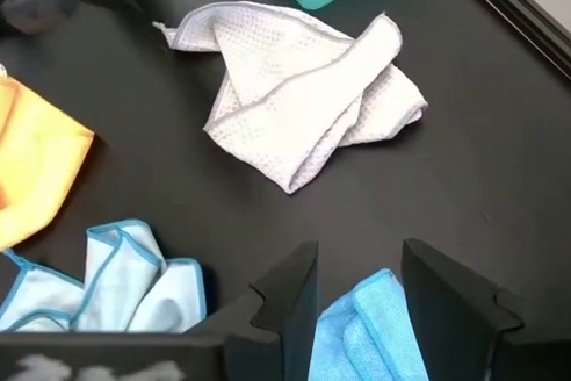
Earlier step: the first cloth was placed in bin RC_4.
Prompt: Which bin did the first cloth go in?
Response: Bin RC_4.

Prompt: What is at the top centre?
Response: It is a crumpled whitish cloth with a grey edge.

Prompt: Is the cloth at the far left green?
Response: No, it's yellow-orange.

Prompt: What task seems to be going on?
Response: Picking up or sorting cloths.

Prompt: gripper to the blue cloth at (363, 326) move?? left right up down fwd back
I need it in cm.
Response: Right 2.2 cm, down 15.2 cm and forward 14.7 cm

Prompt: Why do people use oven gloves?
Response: They protect hands from burns when holding hot dishes.

